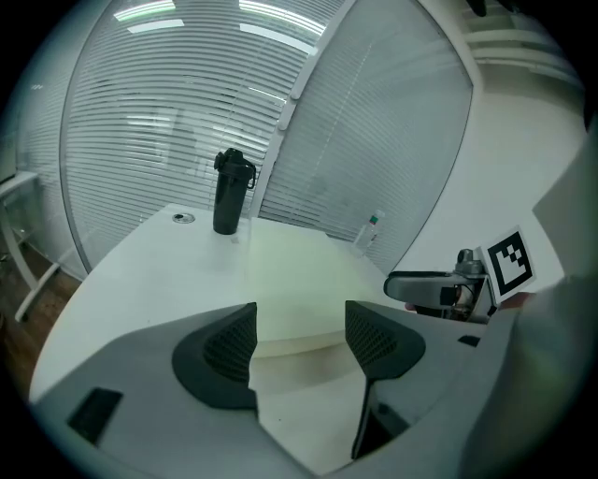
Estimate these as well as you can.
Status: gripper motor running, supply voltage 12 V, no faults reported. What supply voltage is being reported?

12 V

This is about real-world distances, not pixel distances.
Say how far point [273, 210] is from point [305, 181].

The direct distance between point [273, 210] and point [305, 181] works out to 0.166 metres.

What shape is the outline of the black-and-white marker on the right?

Square

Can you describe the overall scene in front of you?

A white table stands beside glass panels with horizontal blinds, in a room lit by ceiling lights. A dark drinks container, a clear bottle and a pale yellowish flat-topped item are on the table. Another gripper-like device with a black-and-white marker is on the right, and your own gripper's jaws are in the foreground.

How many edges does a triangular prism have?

Nine

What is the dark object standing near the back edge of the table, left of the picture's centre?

A black bottle

